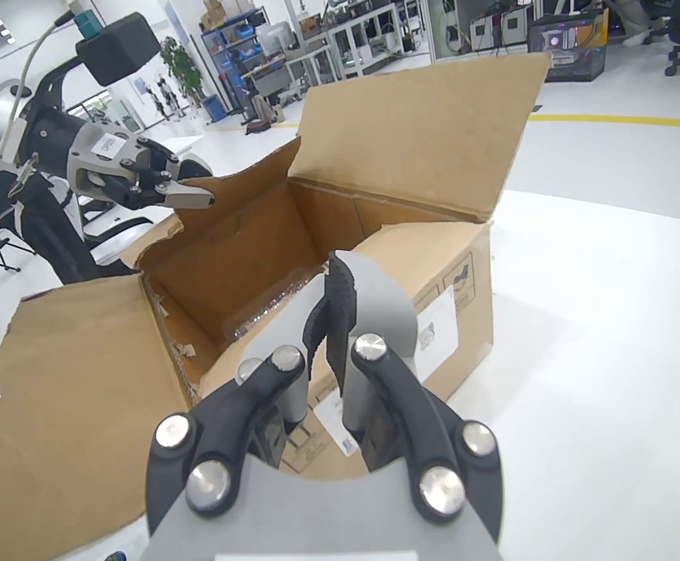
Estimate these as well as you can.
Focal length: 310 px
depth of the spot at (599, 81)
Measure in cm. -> 203.3 cm
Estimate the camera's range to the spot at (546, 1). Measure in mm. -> 2254 mm
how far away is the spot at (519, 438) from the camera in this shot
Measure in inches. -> 10.2 in
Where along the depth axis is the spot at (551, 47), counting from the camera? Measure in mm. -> 2163 mm
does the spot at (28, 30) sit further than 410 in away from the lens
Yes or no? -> no
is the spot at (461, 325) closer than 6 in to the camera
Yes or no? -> no
